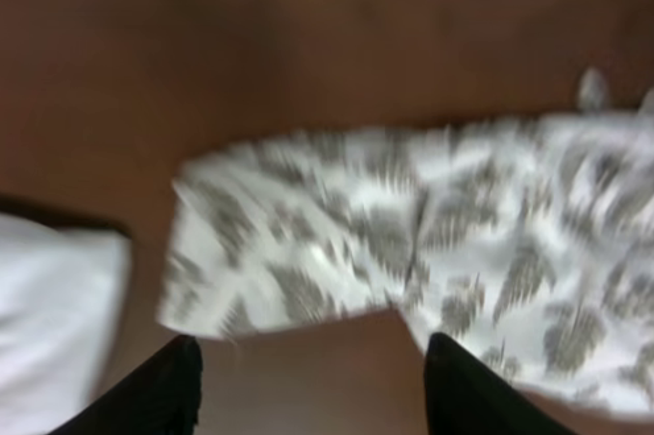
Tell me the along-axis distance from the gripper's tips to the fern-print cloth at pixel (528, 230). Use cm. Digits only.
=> 28.0
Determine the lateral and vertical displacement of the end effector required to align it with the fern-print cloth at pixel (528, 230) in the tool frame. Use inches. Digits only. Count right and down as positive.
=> [8.3, 5.0]
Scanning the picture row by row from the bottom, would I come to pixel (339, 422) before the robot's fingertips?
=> yes
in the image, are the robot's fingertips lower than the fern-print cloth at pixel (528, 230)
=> yes
